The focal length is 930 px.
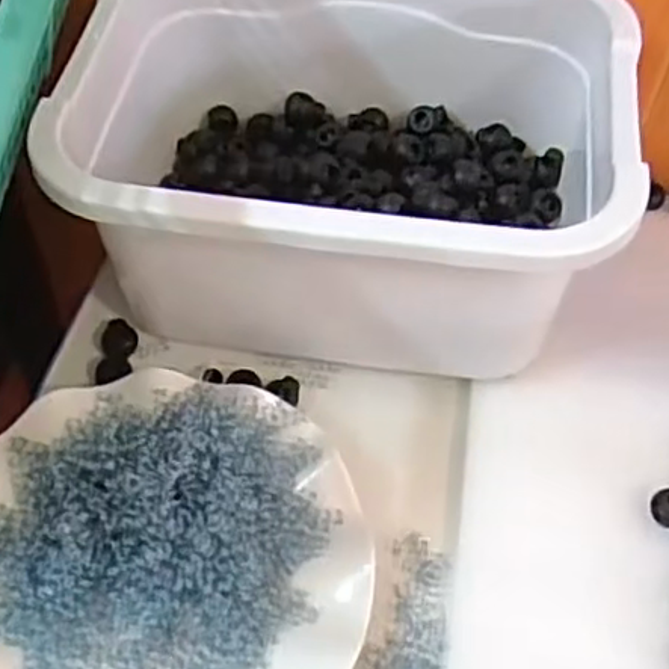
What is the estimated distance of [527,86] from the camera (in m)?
0.497

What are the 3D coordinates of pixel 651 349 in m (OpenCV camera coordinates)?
(0.163, 0.008, 0.481)

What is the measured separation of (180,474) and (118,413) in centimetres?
5.3

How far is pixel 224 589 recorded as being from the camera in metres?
0.376

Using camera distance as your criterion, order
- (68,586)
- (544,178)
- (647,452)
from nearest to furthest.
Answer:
(68,586) → (647,452) → (544,178)

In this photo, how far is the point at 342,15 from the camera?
494 mm

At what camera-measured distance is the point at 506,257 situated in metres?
0.370

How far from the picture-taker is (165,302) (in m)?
0.460

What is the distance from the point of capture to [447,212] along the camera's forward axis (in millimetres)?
450

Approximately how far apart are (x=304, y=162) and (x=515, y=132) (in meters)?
0.117

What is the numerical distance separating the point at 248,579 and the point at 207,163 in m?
0.237

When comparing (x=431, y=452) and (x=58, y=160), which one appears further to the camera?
(x=431, y=452)

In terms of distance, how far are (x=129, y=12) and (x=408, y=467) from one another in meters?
0.253

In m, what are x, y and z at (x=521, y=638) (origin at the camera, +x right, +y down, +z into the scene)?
(0.079, 0.128, 0.389)

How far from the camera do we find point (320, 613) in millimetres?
380

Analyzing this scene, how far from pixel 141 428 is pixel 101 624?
0.278ft

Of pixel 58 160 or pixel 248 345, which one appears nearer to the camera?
pixel 58 160

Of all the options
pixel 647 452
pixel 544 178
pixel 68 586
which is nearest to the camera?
pixel 68 586

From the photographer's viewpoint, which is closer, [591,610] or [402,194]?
[591,610]

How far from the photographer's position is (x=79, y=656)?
0.369 metres

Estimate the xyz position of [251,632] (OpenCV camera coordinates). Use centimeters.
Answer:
(-3.4, 12.1, 37.4)

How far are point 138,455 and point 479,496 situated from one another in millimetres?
156

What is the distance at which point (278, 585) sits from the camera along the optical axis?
385mm
